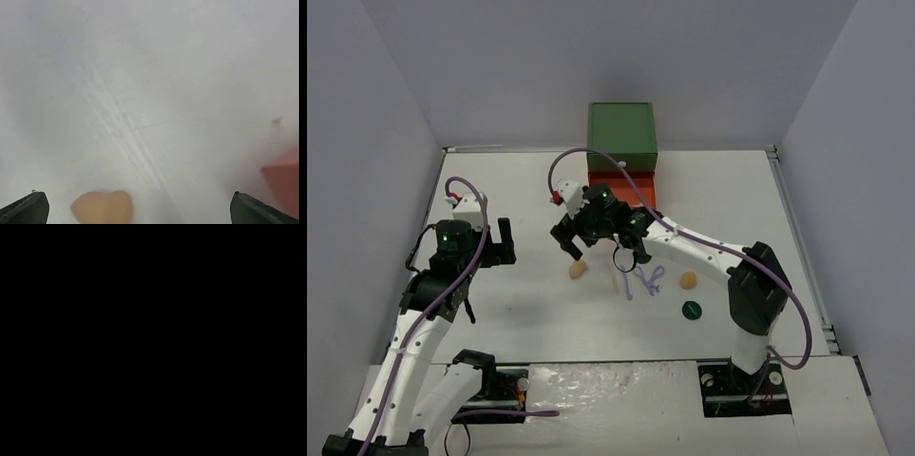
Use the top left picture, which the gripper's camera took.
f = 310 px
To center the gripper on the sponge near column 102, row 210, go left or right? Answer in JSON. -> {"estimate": "left"}
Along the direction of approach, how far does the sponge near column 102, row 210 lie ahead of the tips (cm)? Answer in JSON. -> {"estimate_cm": 5.7}
